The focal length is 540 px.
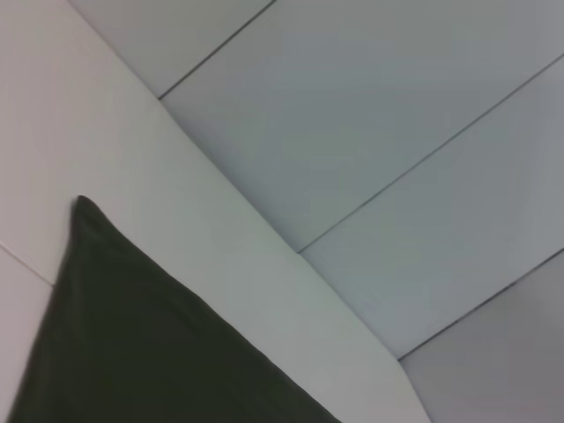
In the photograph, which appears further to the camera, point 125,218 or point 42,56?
point 42,56

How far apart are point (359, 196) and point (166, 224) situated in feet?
1.80

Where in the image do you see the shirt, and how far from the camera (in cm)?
(131, 334), 35.7 cm

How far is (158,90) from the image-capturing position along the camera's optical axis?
2.923ft

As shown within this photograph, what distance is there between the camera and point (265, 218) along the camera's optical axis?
1.01 m

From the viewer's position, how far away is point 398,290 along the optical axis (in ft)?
3.63

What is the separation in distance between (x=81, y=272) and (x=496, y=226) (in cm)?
91.4

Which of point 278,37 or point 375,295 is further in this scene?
point 375,295

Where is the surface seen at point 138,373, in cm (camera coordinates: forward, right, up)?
(33.5, -8.5, -9.8)

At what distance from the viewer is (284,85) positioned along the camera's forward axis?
915mm

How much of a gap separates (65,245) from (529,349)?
93.6cm

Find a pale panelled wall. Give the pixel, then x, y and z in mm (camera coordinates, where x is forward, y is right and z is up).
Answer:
(370, 105), at (947, 166, 193)

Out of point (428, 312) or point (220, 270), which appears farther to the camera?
point (428, 312)

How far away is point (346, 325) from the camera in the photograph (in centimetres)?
98.0

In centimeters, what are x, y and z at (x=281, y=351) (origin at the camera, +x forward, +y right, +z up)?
(59.2, 0.6, -15.0)

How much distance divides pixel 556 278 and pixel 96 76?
932 millimetres

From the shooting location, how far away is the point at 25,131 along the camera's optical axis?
16.44 inches

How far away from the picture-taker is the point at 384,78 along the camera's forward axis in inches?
36.65

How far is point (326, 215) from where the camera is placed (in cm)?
102.4
